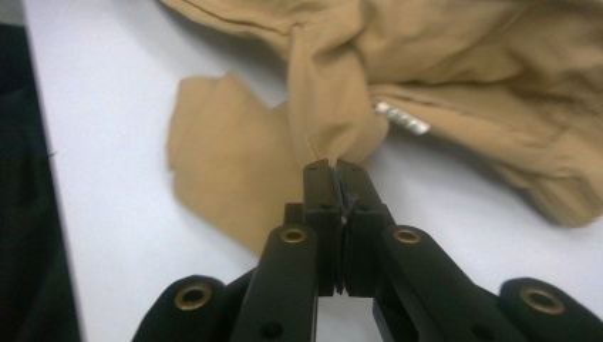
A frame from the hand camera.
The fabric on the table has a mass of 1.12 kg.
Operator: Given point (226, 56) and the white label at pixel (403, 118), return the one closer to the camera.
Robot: The white label at pixel (403, 118).
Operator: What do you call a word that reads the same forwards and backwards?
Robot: A palindrome
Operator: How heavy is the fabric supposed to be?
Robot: 1.12 kg
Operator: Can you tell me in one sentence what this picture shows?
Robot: A black robotic gripper points at a rumpled piece of tan fabric with a small whitish tag, lying on a white surface.
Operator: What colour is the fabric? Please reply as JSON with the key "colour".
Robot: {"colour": "tan"}
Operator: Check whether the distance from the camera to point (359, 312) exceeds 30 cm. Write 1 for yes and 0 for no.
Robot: 0
